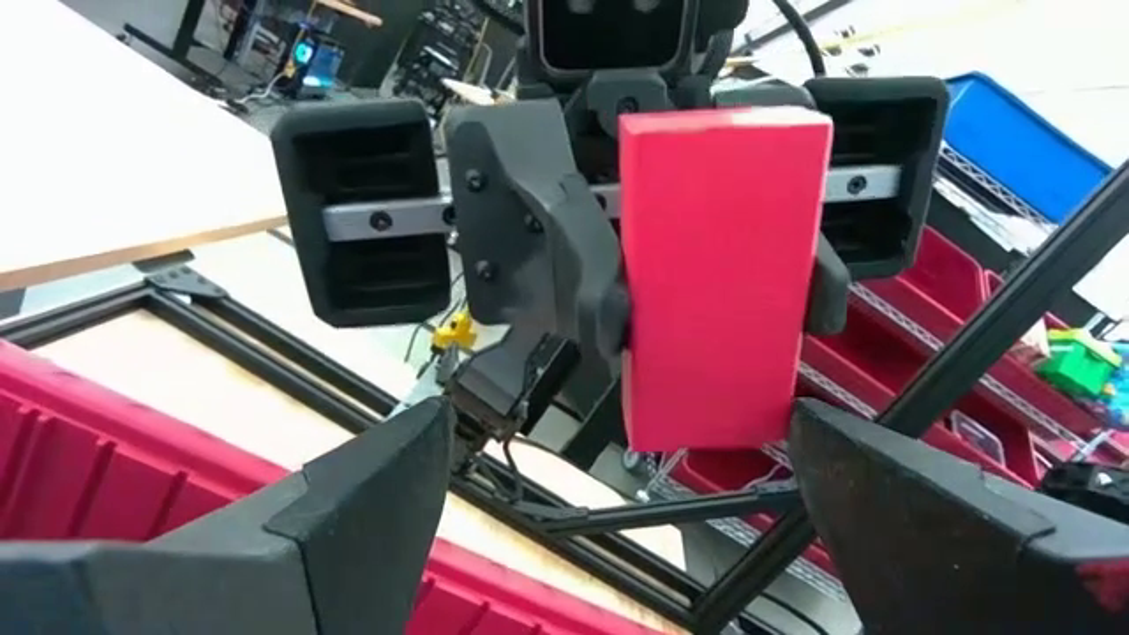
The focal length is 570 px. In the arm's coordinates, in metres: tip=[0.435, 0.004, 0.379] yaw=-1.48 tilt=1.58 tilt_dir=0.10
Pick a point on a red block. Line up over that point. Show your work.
Red block: at (724, 168)
Going straight down, the gripper lands at: (622, 421)
Offset right in the image ≈ -0.013 m, after correcting for the viewing angle (in raw pixels, the point is right of the landing spot)
Offset up in the image ≈ -0.002 m
Image right, in the arm's axes = (cos(yaw), sin(yaw)) = (cos(-1.48), sin(-1.48)) = (0.091, -0.996)
Image up, in the arm's axes = (-sin(yaw), cos(yaw)) = (0.996, 0.091)
Move = offset right × image right + offset up × image up = -0.013 × (0.091, -0.996) + (-0.002) × (0.996, 0.091) = (-0.003, 0.013) m
Goal = tip + move = (0.435, 0.004) + (-0.003, 0.013) = (0.432, 0.017) m
Length of the move = √((-0.003)² + 0.013²) = 0.013 m
Lined up before the move (within 0.02 m)? 0.013 < 0.02, so yes
